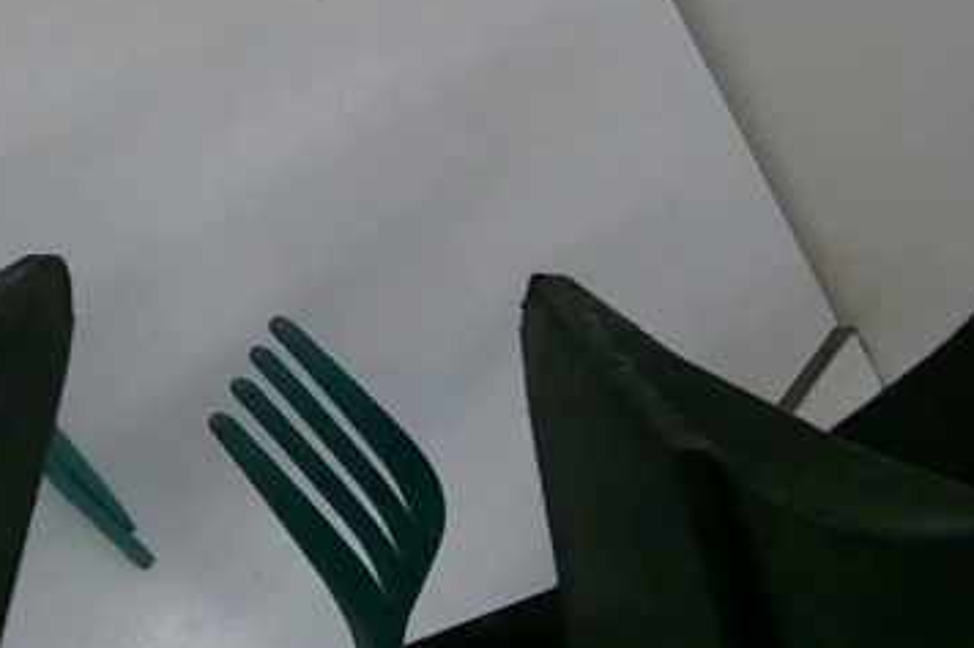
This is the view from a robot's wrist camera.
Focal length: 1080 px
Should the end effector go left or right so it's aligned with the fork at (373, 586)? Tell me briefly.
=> Right for the fork at (373, 586).
